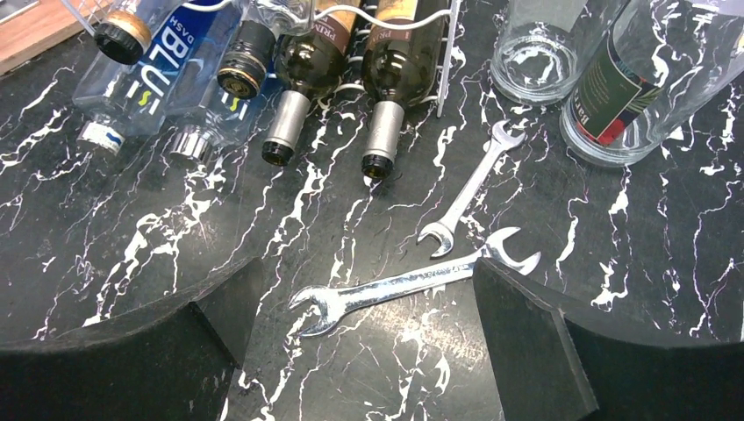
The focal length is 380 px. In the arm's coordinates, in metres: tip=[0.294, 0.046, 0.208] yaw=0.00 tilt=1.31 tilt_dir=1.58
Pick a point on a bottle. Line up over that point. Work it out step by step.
Bottle: pixel (401, 54)
Going straight down, the gripper lands at: (378, 332)
Offset right in the picture ≈ 0.027 m
Offset up in the picture ≈ 0.241 m
Picture right, in the arm's axes = (cos(yaw), sin(yaw)) = (cos(0.00), sin(0.00)) = (1.000, 0.000)
Picture up, in the arm's axes = (-sin(yaw), cos(yaw)) = (0.000, 1.000)
Move = offset right × picture right + offset up × picture up = 0.027 × (1.000, 0.000) + 0.241 × (0.000, 1.000) = (0.027, 0.241) m
New position = tip + move = (0.294, 0.046) + (0.027, 0.241) = (0.321, 0.287) m
Length of the move = √(0.027² + 0.241²) = 0.243 m
Lined up to begin with (within 0.02 m)? 0.243 ≥ 0.02, so no
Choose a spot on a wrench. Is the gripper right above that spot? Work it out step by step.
Wrench: pixel (502, 144)
Going straight down, the gripper lands at: (378, 332)
Offset right in the picture ≈ 0.130 m
Offset up in the picture ≈ 0.183 m
Picture right, in the arm's axes = (cos(yaw), sin(yaw)) = (cos(0.00), sin(0.00)) = (1.000, 0.000)
Picture up, in the arm's axes = (-sin(yaw), cos(yaw)) = (0.000, 1.000)
Move = offset right × picture right + offset up × picture up = 0.130 × (1.000, 0.000) + 0.183 × (0.000, 1.000) = (0.130, 0.183) m
New position = tip + move = (0.294, 0.046) + (0.130, 0.183) = (0.424, 0.229) m
Length of the move = √(0.130² + 0.183²) = 0.224 m
Lined up (within 0.02 m)? 0.224 ≥ 0.02, so no
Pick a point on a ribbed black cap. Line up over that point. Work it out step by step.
Ribbed black cap: pixel (117, 44)
Going straight down, the gripper lands at: (378, 332)
Offset right in the picture ≈ -0.172 m
Offset up in the picture ≈ 0.170 m
Picture right, in the arm's axes = (cos(yaw), sin(yaw)) = (cos(0.00), sin(0.00)) = (1.000, 0.000)
Picture up, in the arm's axes = (-sin(yaw), cos(yaw)) = (0.000, 1.000)
Move = offset right × picture right + offset up × picture up = -0.172 × (1.000, 0.000) + 0.170 × (0.000, 1.000) = (-0.172, 0.170) m
New position = tip + move = (0.294, 0.046) + (-0.172, 0.170) = (0.122, 0.216) m
Length of the move = √((-0.172)² + 0.170²) = 0.242 m
Lined up to begin with (within 0.02 m)? 0.242 ≥ 0.02, so no
